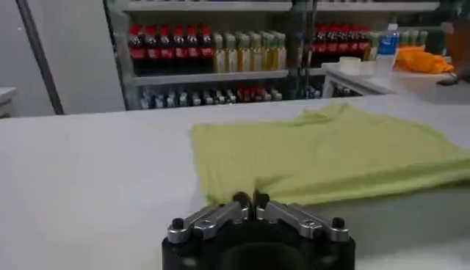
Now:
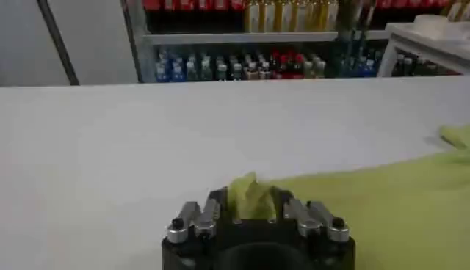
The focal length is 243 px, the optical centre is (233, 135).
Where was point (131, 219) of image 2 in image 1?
[139, 170]
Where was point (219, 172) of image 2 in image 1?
[187, 150]
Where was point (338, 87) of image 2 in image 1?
[269, 105]
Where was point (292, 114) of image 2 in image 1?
[235, 121]
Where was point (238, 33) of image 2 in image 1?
[209, 73]
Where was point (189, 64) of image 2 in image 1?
[169, 99]
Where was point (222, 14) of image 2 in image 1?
[195, 60]
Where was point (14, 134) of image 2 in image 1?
[58, 139]
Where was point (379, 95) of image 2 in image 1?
[293, 109]
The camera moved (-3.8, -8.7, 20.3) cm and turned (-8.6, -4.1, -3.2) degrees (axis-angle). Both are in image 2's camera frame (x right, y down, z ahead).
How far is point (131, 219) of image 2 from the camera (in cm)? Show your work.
Same point in image 1: (139, 170)
Lens distortion: small
Without the rotation = (139, 170) rotated by (8.6, 4.1, 3.2) degrees = (158, 128)
Shift in y = 128 − 219 = -91 px
Pixels from centre = 128 − 135 = -7 px
Depth = (focal length × move down − pixels from centre × move ahead) / shift = (243 × (-8.7) − (-7) × 20.3) / (-91) = (-2114.1 − (-142.1)) / (-91) = -1972 / (-91) = 21.7 cm
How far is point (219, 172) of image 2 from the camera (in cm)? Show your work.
Same point in image 1: (187, 150)
Lens distortion: small
Without the rotation = (187, 150) rotated by (8.6, 4.1, 3.2) degrees = (205, 111)
Shift in y = 111 − 172 = -61 px
Pixels from centre = 111 − 135 = -24 px
Depth = (focal length × move down − pixels from centre × move ahead) / shift = (243 × (-8.7) − (-24) × 20.3) / (-61) = (-2114.1 − (-487.2)) / (-61) = -1626.9 / (-61) = 26.7 cm
